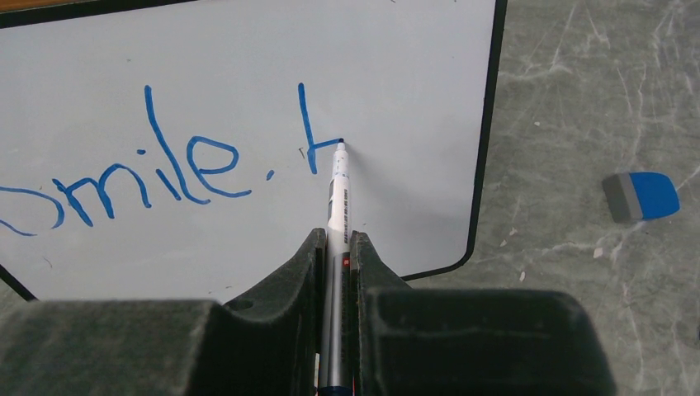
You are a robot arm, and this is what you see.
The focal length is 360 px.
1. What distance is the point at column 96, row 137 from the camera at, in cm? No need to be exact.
17 centimetres
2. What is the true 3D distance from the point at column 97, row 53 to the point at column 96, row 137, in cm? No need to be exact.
4 centimetres
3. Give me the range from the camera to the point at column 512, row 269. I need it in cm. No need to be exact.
31 centimetres
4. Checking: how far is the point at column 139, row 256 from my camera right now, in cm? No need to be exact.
23 centimetres
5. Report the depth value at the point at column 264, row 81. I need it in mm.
170 millimetres
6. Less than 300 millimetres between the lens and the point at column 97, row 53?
yes
